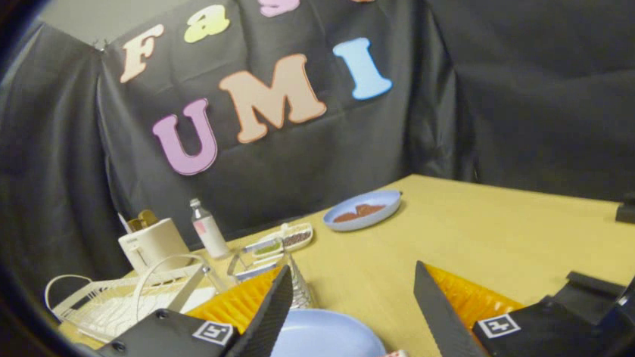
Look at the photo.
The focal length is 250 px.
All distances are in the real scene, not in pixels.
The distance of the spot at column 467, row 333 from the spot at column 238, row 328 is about 3.5 inches.
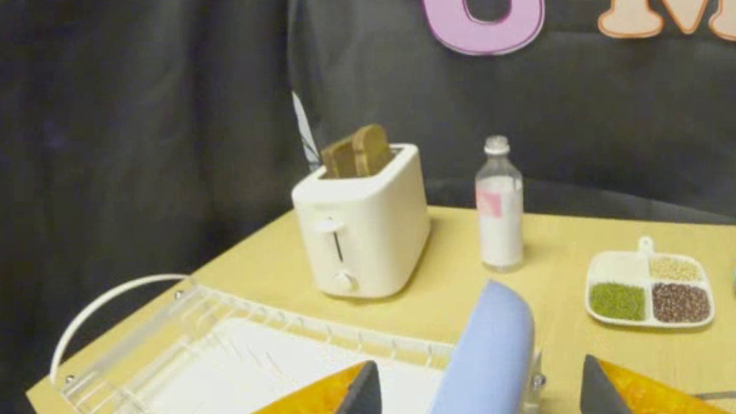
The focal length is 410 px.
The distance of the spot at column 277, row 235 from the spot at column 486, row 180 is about 16.4 inches.
